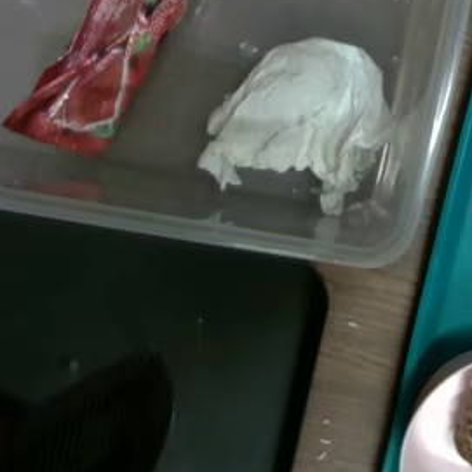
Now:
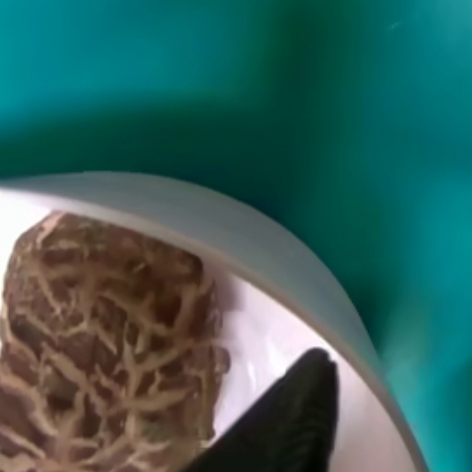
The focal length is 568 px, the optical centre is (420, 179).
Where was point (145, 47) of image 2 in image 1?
out of view
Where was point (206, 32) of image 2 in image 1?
out of view
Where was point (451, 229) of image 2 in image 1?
out of view
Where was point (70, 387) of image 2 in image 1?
out of view
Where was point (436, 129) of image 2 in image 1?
out of view
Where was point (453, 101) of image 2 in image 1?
out of view
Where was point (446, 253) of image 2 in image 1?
out of view
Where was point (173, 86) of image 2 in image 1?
out of view
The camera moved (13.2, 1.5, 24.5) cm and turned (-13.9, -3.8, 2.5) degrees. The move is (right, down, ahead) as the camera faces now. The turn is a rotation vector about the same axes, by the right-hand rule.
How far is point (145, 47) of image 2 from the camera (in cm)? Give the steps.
In image 1: out of view, so can't triangulate
Depth ≈ 10.9 cm
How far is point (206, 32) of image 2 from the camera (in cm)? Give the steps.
In image 1: out of view, so can't triangulate
Depth ≈ 10.9 cm
